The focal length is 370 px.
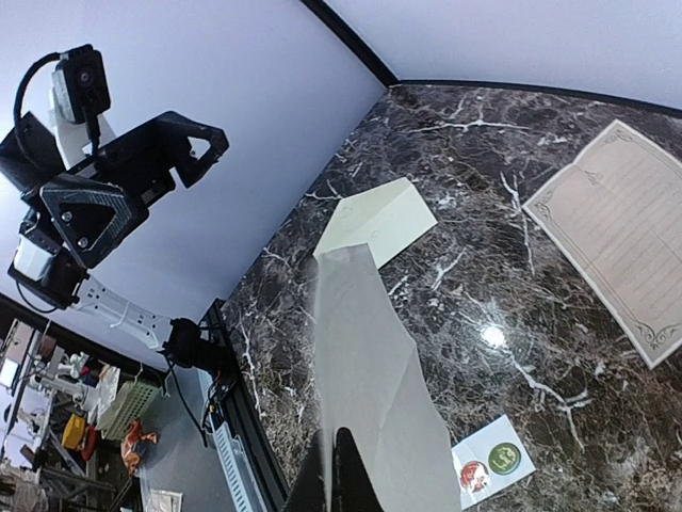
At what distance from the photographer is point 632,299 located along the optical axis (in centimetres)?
26.8

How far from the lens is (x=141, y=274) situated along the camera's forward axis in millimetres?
794

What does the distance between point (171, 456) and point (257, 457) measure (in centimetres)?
34.0

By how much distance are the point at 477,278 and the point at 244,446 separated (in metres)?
0.46

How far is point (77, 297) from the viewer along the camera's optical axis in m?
0.51

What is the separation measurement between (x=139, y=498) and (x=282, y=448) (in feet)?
1.91

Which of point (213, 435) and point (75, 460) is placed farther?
point (75, 460)

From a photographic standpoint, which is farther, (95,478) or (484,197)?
(95,478)

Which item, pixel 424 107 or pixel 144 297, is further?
pixel 144 297

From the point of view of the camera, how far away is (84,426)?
87.88 inches

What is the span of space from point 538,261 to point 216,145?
35.0 cm

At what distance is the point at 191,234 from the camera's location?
0.81 m

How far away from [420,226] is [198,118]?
530 mm

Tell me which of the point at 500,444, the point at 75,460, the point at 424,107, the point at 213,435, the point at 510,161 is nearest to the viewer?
the point at 500,444

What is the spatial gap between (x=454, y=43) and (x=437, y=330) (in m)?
0.51

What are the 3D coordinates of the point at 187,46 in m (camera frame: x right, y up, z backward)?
(-0.307, 0.448, -0.650)

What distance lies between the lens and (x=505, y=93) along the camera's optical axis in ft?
1.73

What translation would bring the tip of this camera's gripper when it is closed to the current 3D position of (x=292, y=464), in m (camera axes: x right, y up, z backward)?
(-0.056, -0.247, -0.374)

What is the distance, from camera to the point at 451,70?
2.141 ft

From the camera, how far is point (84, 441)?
2208 millimetres

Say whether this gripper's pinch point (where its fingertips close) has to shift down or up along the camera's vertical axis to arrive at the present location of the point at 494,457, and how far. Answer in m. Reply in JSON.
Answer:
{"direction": "down", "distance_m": 0.142}

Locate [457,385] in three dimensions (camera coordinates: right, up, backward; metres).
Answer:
(0.139, -0.141, -0.369)

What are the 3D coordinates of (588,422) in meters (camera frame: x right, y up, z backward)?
(0.233, -0.150, -0.249)

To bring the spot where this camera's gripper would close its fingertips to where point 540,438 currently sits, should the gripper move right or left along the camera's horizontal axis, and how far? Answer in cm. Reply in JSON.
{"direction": "right", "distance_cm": 19.6}

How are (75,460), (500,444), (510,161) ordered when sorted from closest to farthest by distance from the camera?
(500,444)
(510,161)
(75,460)

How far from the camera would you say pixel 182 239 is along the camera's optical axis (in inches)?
31.92

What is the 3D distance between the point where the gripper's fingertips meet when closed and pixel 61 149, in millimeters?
285
